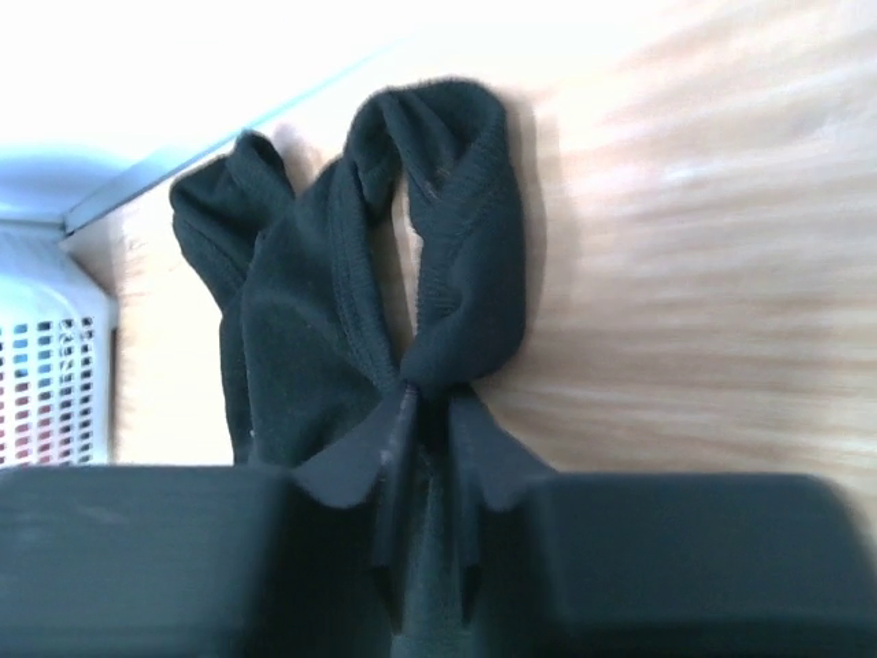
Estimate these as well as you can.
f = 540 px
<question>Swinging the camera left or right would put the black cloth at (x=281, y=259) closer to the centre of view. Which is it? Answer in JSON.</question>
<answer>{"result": "left"}</answer>
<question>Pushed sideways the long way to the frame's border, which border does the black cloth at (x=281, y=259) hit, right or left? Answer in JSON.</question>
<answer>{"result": "right"}</answer>
